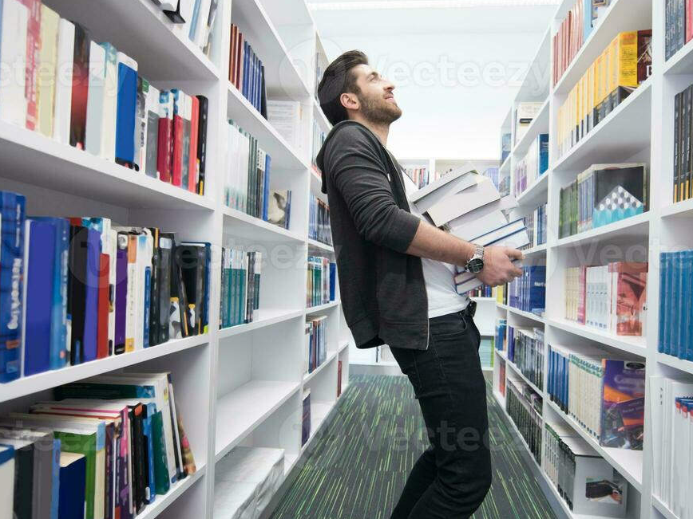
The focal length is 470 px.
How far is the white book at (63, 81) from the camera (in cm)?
79.5
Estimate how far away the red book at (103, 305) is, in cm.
88.2
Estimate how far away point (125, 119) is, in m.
0.959
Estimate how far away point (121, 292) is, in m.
0.938
